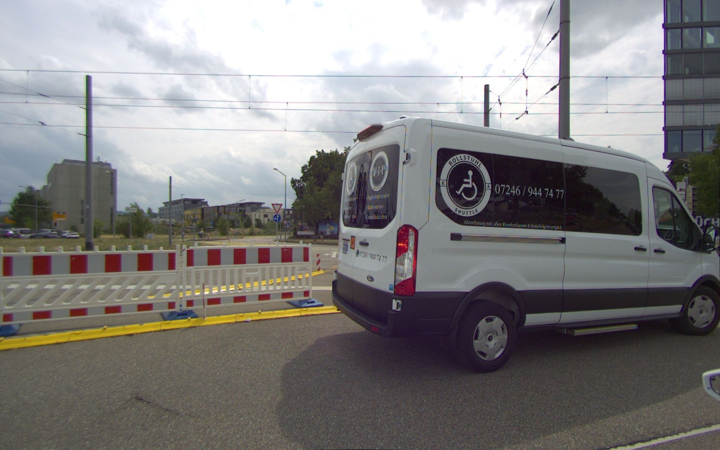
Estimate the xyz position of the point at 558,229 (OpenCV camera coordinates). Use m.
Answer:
(2.15, 0.02, 4.05)

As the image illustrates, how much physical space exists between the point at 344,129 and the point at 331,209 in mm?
914

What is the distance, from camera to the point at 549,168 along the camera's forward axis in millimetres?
4057

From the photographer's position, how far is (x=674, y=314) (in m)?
5.12

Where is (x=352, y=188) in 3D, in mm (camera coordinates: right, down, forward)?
(-103, -388, 3796)

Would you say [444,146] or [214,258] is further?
[214,258]

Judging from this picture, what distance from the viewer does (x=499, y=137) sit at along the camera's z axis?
12.4 feet

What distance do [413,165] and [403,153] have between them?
0.44ft

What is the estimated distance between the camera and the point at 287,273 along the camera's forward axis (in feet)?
31.4

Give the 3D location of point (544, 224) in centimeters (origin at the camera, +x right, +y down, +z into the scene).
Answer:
(196, -3, 397)

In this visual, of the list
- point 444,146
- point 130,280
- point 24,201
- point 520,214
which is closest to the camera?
point 444,146

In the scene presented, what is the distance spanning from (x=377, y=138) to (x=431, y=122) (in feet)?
1.76

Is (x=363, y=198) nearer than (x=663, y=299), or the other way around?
(x=363, y=198)

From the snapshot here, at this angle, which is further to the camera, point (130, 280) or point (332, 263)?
point (130, 280)

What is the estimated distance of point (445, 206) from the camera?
3.47 m

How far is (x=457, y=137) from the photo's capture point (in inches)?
141

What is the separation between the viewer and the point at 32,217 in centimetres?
7834

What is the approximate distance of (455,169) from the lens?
3.58 metres

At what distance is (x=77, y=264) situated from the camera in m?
5.13

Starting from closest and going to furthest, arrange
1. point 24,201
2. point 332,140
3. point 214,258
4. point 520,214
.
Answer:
point 520,214, point 332,140, point 214,258, point 24,201

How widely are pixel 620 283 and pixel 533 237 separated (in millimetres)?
1557

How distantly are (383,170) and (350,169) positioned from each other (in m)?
0.64

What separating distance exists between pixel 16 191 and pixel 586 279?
10221cm
